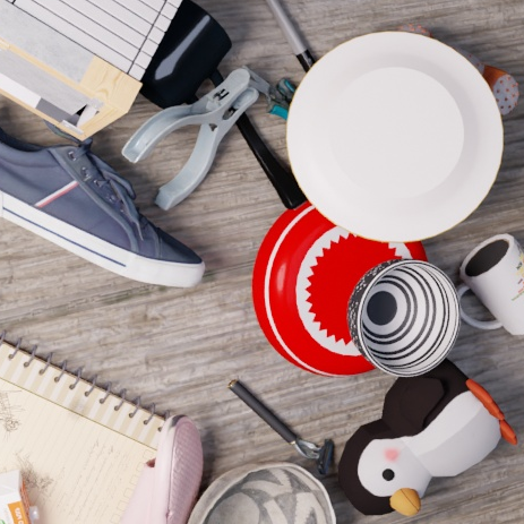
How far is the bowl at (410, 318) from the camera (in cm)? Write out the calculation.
Edge pixels: (403, 259), (403, 377)
Real span ≈ 12.5 cm
Span in the image = 377 − 259 = 118 px
Focal length ≈ 1040 px
Depth = focal length × real span ÷ span in the image = 1040 × 12.5 ÷ 118 = 110.2 cm
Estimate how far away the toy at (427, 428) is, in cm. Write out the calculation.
Edge pixels: (342, 492), (485, 390)
Real span ≈ 19.2 cm
Span in the image = √((485 − 342)² + (492 − 390)²) = 176 px
Depth = focal length × real span ÷ span in the image = 1040 × 19.2 ÷ 176 = 113.5 cm
